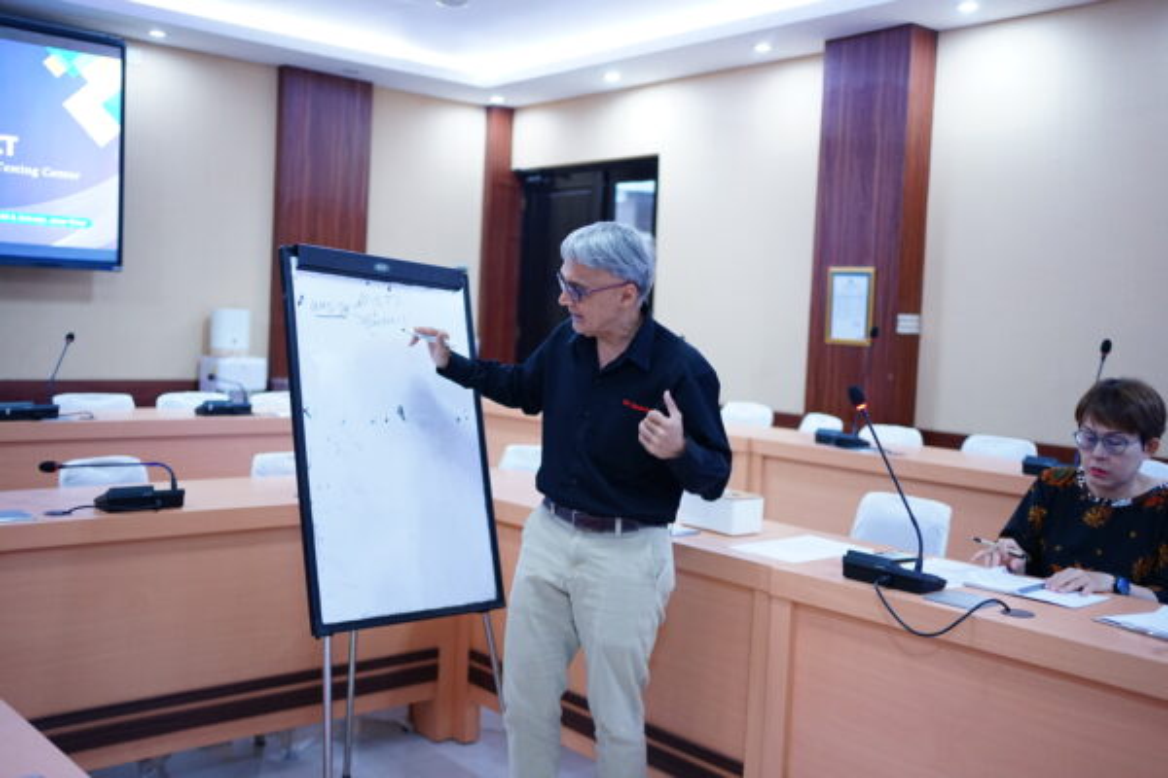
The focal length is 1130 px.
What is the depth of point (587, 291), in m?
2.54
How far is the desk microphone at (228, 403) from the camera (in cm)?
473.6
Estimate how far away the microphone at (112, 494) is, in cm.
304.8
